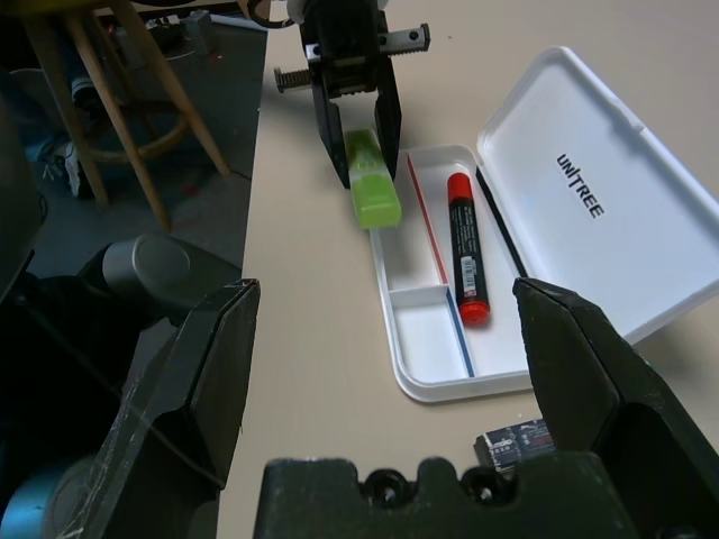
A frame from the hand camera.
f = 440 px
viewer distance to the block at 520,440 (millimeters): 198
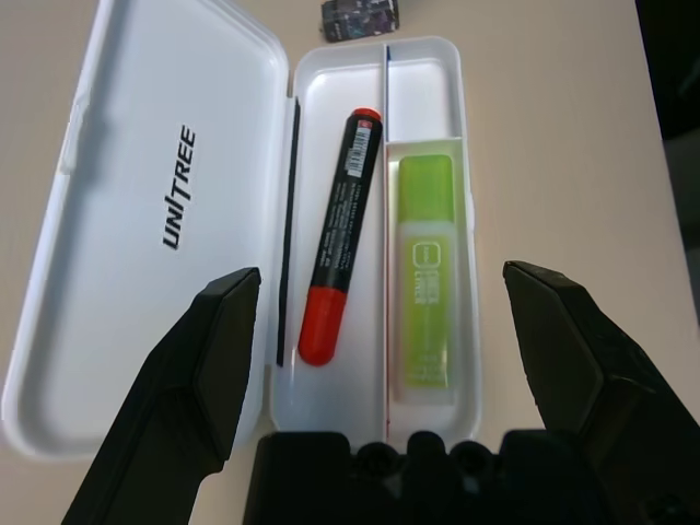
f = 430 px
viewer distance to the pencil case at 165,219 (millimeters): 165
